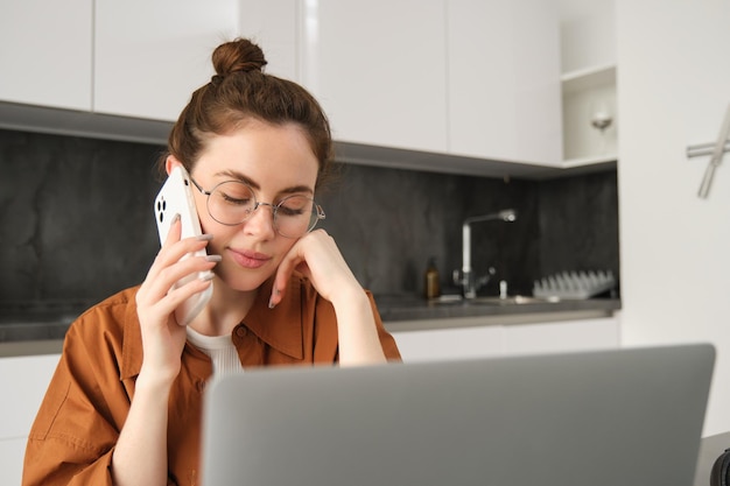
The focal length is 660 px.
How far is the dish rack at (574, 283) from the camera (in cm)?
295.3
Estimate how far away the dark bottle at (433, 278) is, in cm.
285.4
